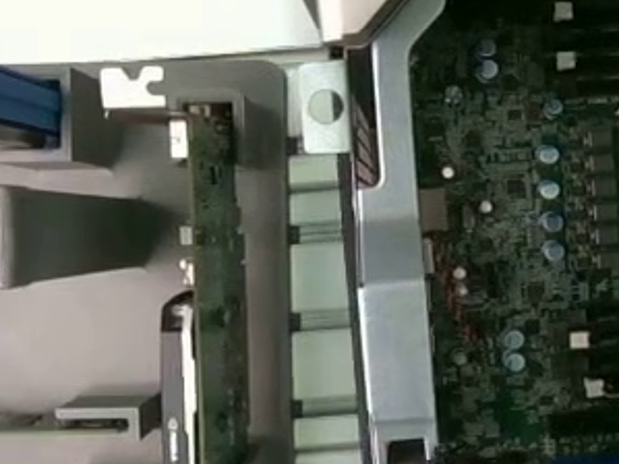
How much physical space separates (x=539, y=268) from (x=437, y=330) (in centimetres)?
5.1

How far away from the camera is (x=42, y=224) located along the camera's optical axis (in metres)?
0.262

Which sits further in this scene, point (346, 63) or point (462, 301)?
point (462, 301)

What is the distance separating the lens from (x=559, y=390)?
0.341m

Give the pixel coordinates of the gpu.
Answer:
[210, 293]

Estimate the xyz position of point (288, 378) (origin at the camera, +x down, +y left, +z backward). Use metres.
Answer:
(0.066, 0.009, -0.375)

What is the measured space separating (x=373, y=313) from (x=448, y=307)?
14.4 cm

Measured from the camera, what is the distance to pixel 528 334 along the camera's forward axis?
1.124 ft

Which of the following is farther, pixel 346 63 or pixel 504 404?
pixel 504 404

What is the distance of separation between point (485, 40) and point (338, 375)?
0.163 meters

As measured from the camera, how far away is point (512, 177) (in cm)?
34.2

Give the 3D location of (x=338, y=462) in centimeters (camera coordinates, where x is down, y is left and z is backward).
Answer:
(10.6, -1.4, -37.5)

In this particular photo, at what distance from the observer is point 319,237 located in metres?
0.375

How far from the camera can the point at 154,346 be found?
0.381 m

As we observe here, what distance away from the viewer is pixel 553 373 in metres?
0.341

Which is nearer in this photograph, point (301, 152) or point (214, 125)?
point (214, 125)

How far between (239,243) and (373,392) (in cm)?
15.6

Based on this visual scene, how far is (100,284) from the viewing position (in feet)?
1.258
